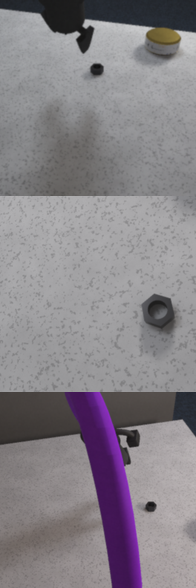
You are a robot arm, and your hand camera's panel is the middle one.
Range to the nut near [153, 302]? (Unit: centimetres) It's about 21.3 cm away.
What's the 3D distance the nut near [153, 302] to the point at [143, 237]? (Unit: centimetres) The distance is about 7.3 cm.
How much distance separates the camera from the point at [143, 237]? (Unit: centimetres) Estimated at 24.5 cm.
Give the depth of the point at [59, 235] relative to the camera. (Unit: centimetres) The depth is 27.9 cm.
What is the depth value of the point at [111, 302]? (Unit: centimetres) About 23.5 cm.
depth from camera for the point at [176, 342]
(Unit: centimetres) That's 20.5 cm.
